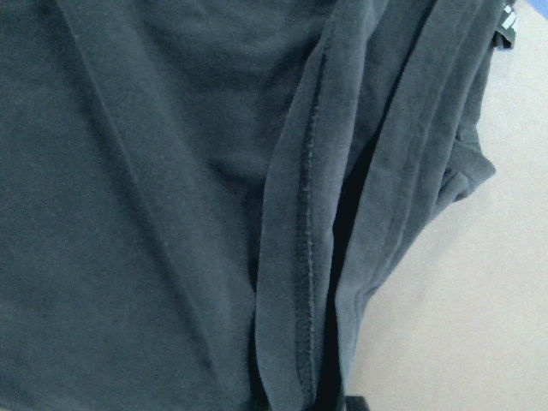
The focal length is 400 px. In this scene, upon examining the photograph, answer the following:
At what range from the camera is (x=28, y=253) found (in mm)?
144

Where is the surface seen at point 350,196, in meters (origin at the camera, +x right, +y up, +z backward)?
(0.033, 0.003, -0.175)

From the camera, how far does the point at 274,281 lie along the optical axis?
158 millimetres

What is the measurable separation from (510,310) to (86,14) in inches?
9.31

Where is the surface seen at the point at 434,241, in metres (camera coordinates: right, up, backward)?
(0.078, -0.018, -0.193)

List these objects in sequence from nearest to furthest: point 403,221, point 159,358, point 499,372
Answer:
point 159,358 → point 403,221 → point 499,372

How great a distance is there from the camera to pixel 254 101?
0.575 ft

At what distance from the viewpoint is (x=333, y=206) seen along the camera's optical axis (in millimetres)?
159

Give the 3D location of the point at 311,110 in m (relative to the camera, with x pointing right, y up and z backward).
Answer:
(0.015, 0.039, -0.163)

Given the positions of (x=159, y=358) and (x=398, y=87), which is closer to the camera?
(x=159, y=358)

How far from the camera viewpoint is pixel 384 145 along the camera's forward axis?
0.593 feet

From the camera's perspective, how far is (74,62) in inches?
6.09

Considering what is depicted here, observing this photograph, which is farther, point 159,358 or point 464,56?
point 464,56

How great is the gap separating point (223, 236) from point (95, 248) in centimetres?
4.9

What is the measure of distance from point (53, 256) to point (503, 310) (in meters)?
0.207

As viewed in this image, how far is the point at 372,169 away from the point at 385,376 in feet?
0.314

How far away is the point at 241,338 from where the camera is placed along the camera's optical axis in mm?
156

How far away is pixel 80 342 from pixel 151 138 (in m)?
0.080

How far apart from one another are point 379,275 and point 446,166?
0.205 feet

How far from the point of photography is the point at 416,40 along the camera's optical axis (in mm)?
193

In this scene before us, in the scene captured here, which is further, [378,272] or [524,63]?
[524,63]

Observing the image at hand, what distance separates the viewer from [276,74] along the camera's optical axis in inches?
7.02

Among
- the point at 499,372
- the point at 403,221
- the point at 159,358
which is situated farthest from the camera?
the point at 499,372
